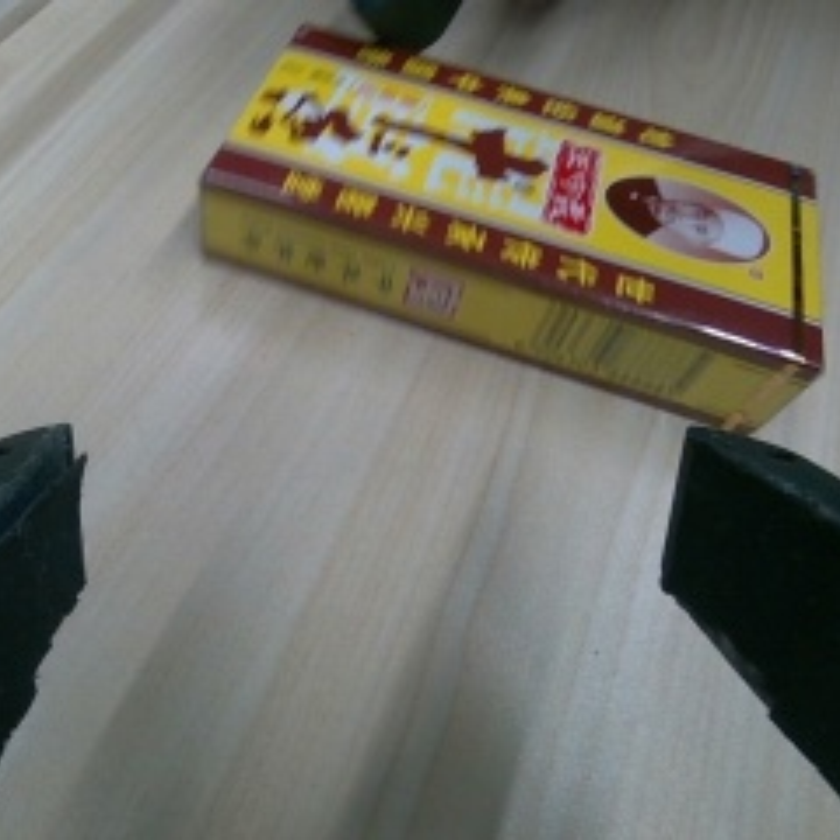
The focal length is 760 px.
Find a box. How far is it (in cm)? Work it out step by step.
Pixel: (561, 232)
Edge pixels: (229, 139), (820, 314)
Size in the image = √((820 - 229)² + (314 - 139)²) = 616 px
Real size ≈ 12.0 cm
Depth = focal length × real size / size in the image = 760 × 12.0 / 616 = 14.8 cm
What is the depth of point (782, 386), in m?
0.14
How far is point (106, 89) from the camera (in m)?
0.20
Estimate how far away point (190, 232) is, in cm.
17.3
